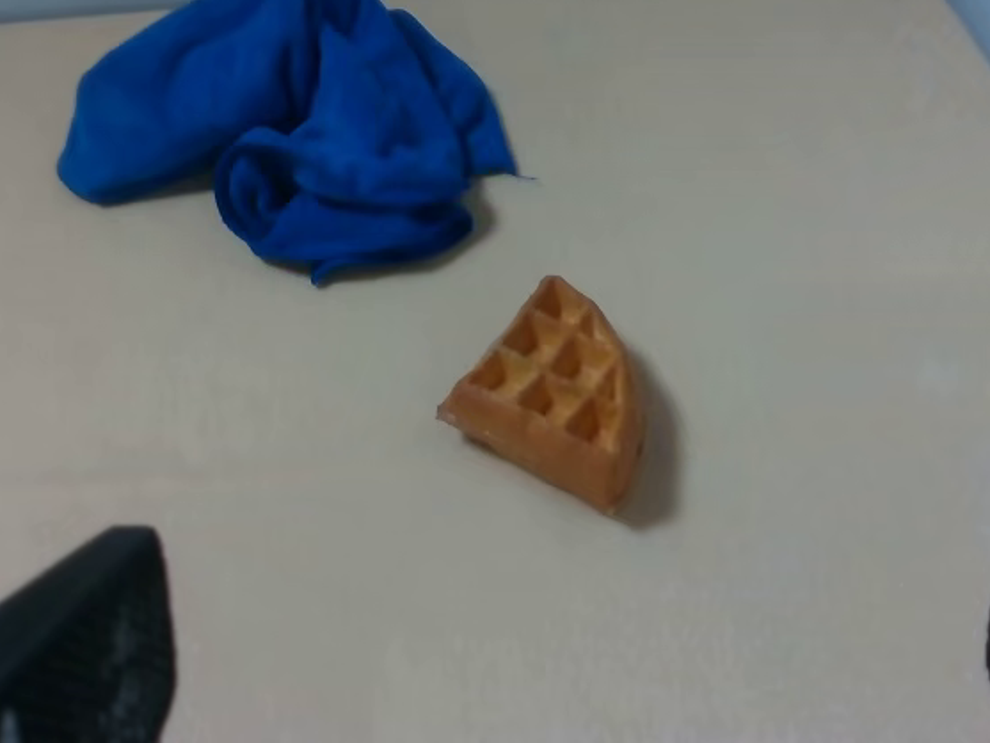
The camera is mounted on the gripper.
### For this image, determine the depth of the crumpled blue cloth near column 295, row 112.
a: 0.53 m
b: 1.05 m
a

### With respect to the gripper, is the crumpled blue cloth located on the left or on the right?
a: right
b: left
b

